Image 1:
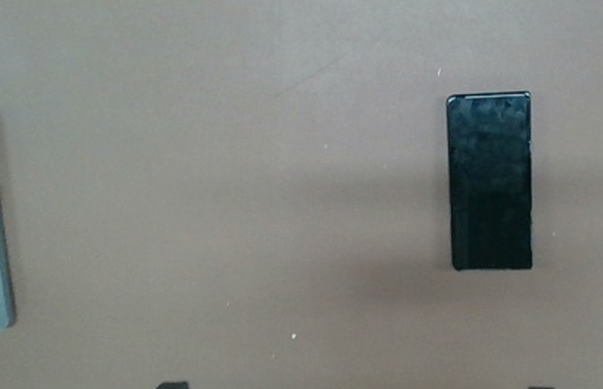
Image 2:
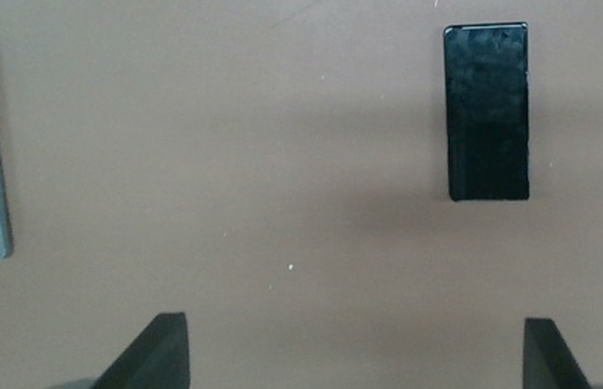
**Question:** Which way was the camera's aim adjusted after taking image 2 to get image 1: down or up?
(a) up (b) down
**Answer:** (a) up

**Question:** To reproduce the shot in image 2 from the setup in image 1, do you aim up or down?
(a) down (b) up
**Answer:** (a) down

